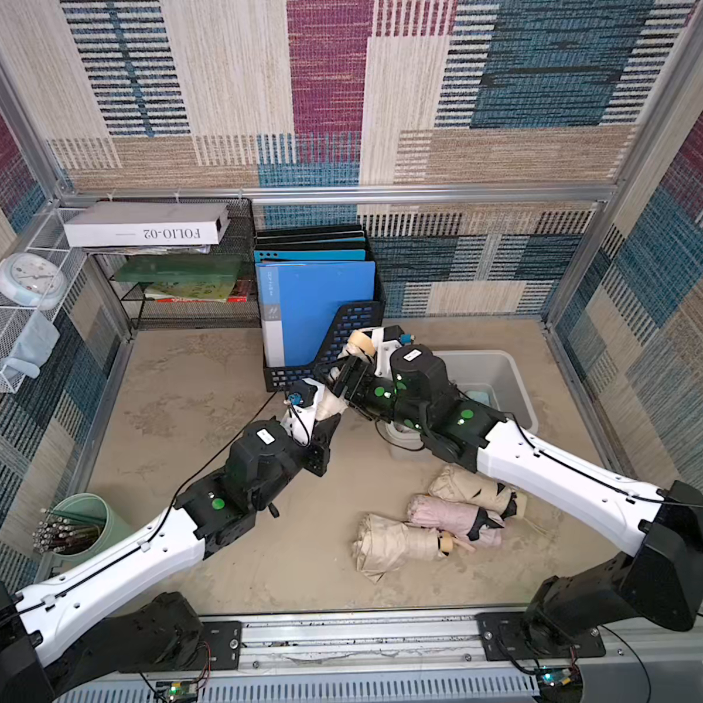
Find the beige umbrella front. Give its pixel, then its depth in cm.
(381, 545), 79.6 cm
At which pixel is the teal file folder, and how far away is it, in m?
(265, 255), 0.941 m
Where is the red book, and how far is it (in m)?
(240, 293), 1.038 m
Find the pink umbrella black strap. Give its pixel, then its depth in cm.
(480, 527), 82.6 cm
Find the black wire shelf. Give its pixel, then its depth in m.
(161, 287), 1.026 m
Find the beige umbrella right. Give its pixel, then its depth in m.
(451, 481), 0.875 m
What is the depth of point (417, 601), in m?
0.795
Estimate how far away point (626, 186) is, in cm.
93.8
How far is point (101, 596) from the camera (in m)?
0.440
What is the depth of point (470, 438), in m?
0.549
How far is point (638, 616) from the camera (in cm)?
47.4
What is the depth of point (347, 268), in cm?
91.5
